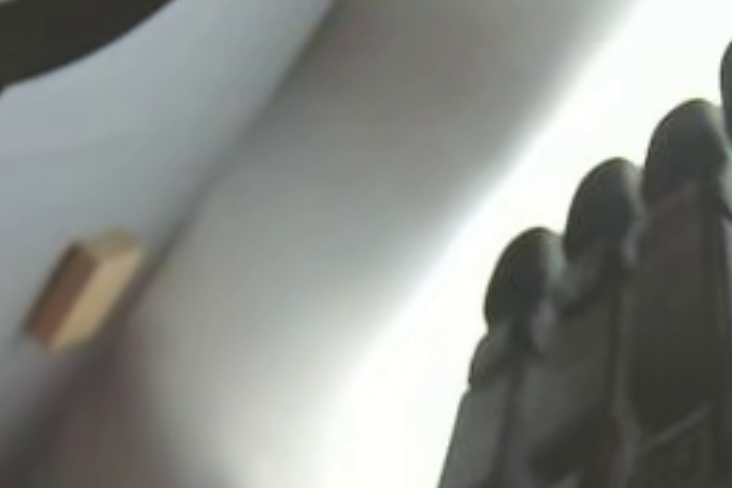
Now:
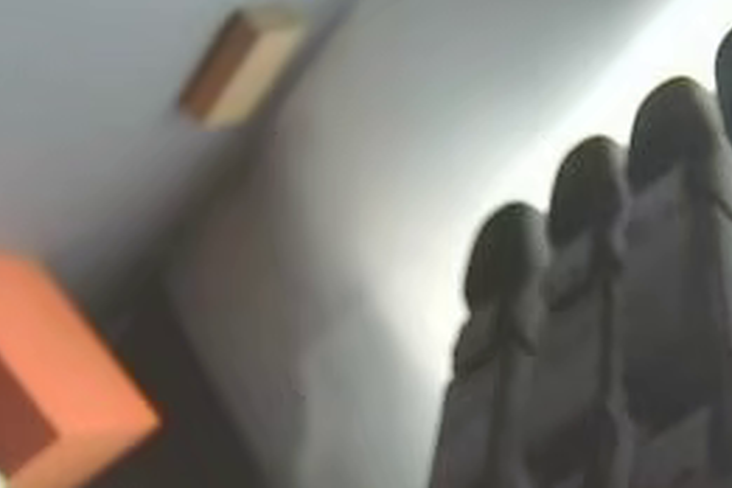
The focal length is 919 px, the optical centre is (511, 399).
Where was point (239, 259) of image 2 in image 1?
[99, 461]
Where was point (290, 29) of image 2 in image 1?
[128, 253]
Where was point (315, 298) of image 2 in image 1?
out of view
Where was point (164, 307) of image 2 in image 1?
out of view
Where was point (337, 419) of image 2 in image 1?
out of view
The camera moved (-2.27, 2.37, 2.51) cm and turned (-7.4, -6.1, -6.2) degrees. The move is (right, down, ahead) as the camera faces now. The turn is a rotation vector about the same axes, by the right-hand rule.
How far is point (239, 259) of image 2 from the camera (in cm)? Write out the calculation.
Same point in image 1: (99, 461)
Lens distortion: small
With the camera's turn undone = (99, 461) rotated by (7.4, 6.1, 6.2) degrees = (213, 304)
Parallax in y = 304 - 259 = 45 px
Pixels from centre = 304 - 399 = -95 px
Depth = (focal length × move down - pixels from centre × move ahead) / parallax = (919 × 2.37 - (-95) × 2.51) / 45 = (2178.03 - (-238.45)) / 45 = 2416.48 / 45 = 53.7 cm
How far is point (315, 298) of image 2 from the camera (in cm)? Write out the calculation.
Same point in image 1: out of view, so can't triangulate
Estimated depth ≈ 51.3 cm
